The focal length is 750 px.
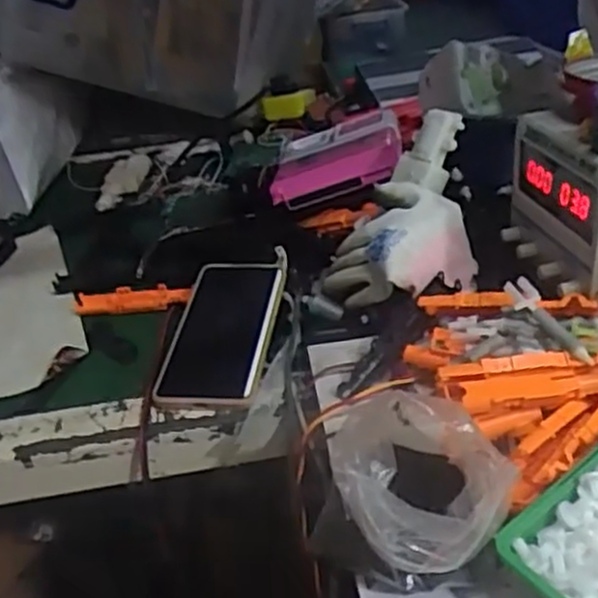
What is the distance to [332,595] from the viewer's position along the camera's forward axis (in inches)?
23.18

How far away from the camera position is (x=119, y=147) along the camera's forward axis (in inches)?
37.86

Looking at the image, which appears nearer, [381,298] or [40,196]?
[381,298]

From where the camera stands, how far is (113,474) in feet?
1.813

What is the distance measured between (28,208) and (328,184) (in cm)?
34.4

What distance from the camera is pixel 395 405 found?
0.406 metres

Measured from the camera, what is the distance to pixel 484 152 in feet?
2.035

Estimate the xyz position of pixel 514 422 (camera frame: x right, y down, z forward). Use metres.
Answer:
(0.133, 0.076, 0.452)

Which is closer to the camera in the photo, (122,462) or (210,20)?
(122,462)

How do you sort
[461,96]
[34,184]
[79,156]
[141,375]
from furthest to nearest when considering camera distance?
1. [79,156]
2. [34,184]
3. [461,96]
4. [141,375]

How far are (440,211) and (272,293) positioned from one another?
0.162 metres

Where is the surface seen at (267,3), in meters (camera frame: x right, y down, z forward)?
(-0.035, -0.326, 0.837)

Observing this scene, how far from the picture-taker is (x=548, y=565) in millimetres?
360

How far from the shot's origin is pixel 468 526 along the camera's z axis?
14.23 inches

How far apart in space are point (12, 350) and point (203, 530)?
353mm

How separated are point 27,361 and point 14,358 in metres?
0.015

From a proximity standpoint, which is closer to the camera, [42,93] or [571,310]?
[571,310]

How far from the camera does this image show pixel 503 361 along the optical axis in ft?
1.482

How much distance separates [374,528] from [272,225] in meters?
0.399

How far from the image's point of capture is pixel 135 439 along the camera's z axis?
54.3cm

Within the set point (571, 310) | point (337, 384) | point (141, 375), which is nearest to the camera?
point (571, 310)

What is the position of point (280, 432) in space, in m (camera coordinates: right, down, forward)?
(-0.013, 0.098, 0.548)

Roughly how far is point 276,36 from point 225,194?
220mm
